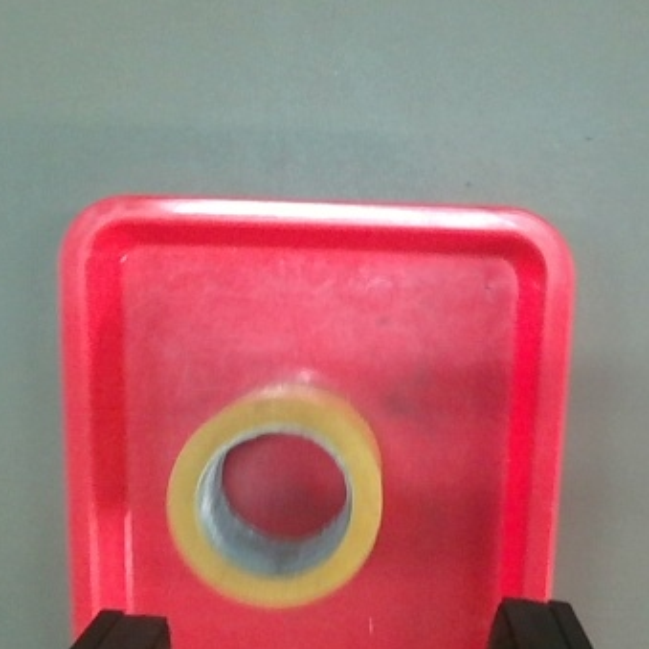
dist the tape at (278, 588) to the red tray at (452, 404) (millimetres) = 138
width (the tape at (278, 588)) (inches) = 4.4
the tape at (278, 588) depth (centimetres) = 39.0
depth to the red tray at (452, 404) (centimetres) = 42.0
